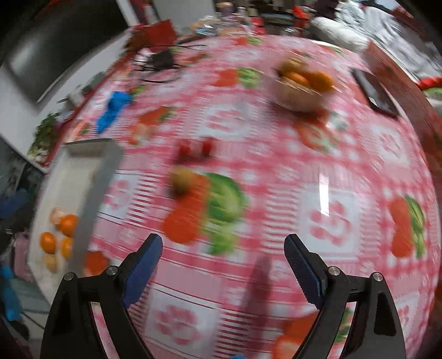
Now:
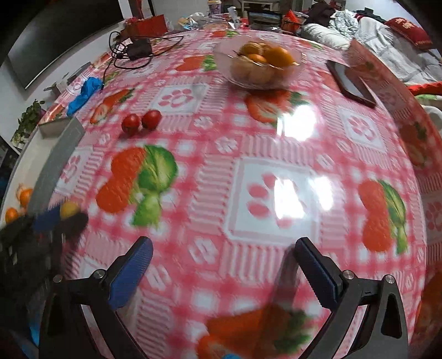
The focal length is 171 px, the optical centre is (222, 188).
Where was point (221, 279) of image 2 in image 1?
[293, 291]
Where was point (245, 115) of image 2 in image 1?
[296, 141]
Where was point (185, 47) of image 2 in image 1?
[211, 57]
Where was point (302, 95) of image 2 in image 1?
[338, 115]
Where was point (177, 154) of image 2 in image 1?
[243, 184]
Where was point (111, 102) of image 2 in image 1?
[149, 121]
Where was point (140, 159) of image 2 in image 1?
[205, 189]
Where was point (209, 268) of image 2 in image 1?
[284, 283]
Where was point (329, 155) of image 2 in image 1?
[366, 177]
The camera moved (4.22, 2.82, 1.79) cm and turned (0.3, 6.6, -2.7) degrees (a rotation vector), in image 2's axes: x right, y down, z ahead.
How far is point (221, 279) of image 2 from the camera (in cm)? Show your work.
In image 1: (293, 291)
Lens distortion: too large to triangulate
Estimated depth ≈ 10.4 cm
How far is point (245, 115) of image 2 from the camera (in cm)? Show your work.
In image 1: (296, 141)
Lens distortion: too large to triangulate
Estimated depth ≈ 16.8 cm
